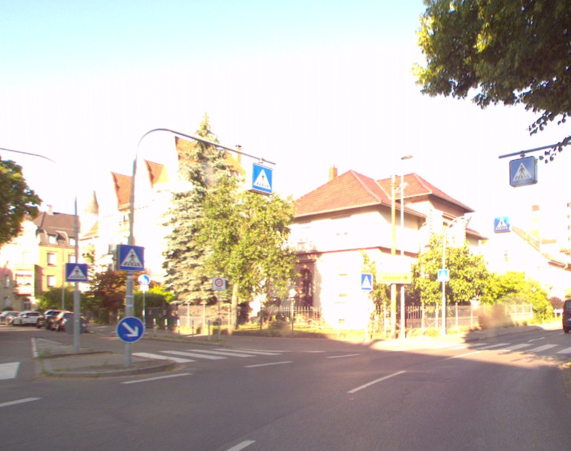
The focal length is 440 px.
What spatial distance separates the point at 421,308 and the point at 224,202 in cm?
1192

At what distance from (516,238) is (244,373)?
5419cm

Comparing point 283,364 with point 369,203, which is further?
point 369,203

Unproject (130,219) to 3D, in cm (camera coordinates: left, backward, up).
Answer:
(1714, -5807, 24)

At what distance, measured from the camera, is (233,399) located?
746 cm

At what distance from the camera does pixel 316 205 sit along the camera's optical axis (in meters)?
31.0

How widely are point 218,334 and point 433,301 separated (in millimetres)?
11763

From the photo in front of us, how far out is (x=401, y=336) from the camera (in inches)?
785

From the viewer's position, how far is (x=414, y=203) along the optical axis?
28991mm

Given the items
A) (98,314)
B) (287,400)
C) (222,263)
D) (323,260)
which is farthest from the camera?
(98,314)

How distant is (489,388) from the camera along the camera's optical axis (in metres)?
7.22

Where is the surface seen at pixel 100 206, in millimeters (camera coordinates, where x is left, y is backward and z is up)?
(22400, -64432, 1856)

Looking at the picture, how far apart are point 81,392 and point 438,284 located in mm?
17947

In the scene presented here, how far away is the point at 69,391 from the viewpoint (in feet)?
29.8

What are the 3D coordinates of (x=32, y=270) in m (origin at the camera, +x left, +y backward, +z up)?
(36.55, -76.75, -7.41)

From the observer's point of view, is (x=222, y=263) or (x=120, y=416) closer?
(x=120, y=416)

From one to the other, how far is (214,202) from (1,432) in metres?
19.9

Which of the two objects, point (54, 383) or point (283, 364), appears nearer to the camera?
point (54, 383)

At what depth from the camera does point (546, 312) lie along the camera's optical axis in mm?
34593

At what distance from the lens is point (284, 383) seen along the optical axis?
8.75m

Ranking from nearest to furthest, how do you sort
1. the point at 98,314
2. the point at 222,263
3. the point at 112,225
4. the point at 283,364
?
the point at 283,364 → the point at 222,263 → the point at 98,314 → the point at 112,225

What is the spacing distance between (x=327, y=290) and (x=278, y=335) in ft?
22.0

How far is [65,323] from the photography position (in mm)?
34723
